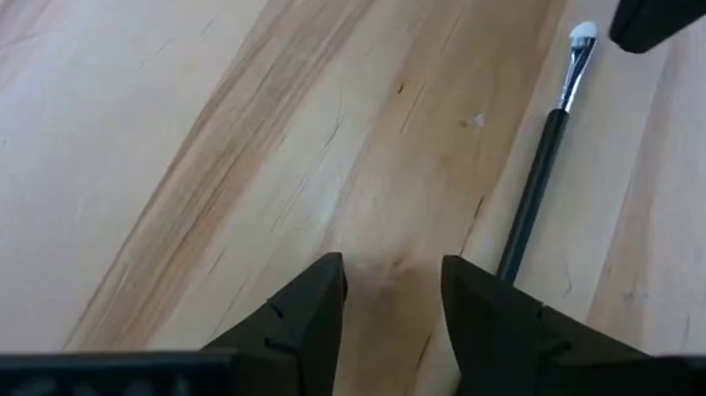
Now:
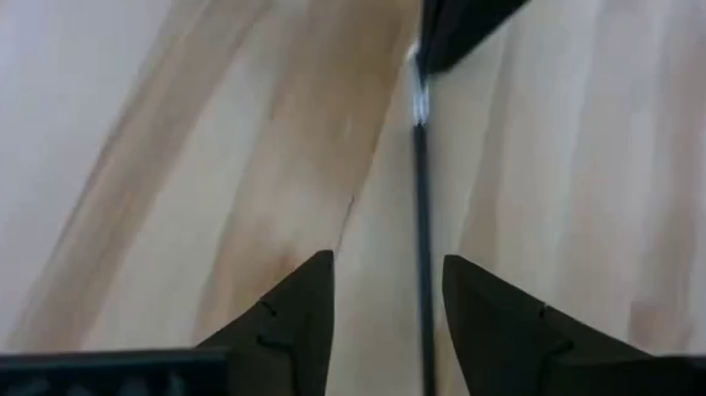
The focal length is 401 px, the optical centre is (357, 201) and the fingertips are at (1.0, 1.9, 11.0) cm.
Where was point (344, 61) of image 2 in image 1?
[485, 40]
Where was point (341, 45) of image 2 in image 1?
[483, 20]
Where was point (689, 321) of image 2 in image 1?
out of view
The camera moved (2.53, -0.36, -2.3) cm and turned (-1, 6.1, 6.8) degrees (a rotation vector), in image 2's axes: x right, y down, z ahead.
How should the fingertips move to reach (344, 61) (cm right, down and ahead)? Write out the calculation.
In image 1: (485, 40)
Lens distortion: small
Corrected for the turn = (485, 40) rotated by (1, -6.1, -6.8) degrees = (420, 25)
Shift in x = 420 - 344 = 76 px
Pixels from centre = 420 - 357 = 63 px
Depth = (focal length · move right - pixels from centre · move ahead) / shift = (401 · 2.53 - 63 · (-2.3)) / 76 = (1014.53 - (-144.9)) / 76 = 1159.43 / 76 = 15.3 cm
Right of the camera = (x - centre x) · depth / focal length = (344 - 357) · 15.3 / 401 = -0.5 cm
Down from the camera = (y - centre y) · depth / focal length = (61 - 201) · 15.3 / 401 = -5.3 cm
From the fingertips = (right, down, depth) - fingertips = (-0.5, -5.3, 15.3) - (1.0, 1.9, 11.0) = (-1.5, -7.2, 4.3) cm
Between the fingers? no
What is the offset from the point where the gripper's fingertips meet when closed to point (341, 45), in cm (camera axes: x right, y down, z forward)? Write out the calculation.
In image 1: (483, 20)
Lens distortion: small
Corrected for the turn = (483, 20) rotated by (1, -6.1, -6.8) degrees = (416, 5)
Shift in x = 416 - 341 = 75 px
Pixels from centre = 416 - 357 = 59 px
Depth = (focal length · move right - pixels from centre · move ahead) / shift = (401 · 2.53 - 59 · (-2.3)) / 75 = (1014.53 - (-135.7)) / 75 = 1150.23 / 75 = 15.3 cm
Right of the camera = (x - centre x) · depth / focal length = (341 - 357) · 15.3 / 401 = -0.6 cm
Down from the camera = (y - centre y) · depth / focal length = (45 - 201) · 15.3 / 401 = -6.0 cm
From the fingertips = (right, down, depth) - fingertips = (-0.6, -6.0, 15.3) - (1.0, 1.9, 11.0) = (-1.6, -7.9, 4.3) cm
Between the fingers? no
